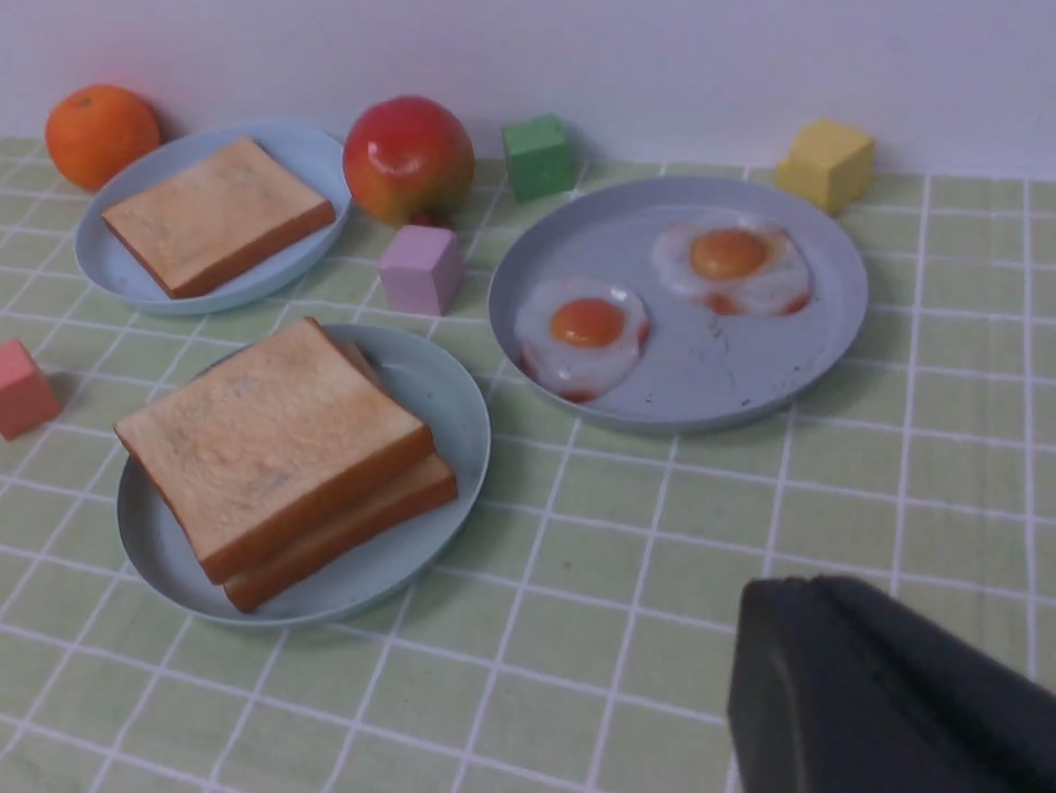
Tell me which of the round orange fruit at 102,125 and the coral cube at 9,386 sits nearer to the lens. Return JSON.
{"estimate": "coral cube"}
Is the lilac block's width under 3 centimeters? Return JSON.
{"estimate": false}
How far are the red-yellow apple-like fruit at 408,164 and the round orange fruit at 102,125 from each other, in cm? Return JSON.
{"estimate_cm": 24.9}
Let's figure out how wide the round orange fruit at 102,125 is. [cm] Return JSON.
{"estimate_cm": 7.6}
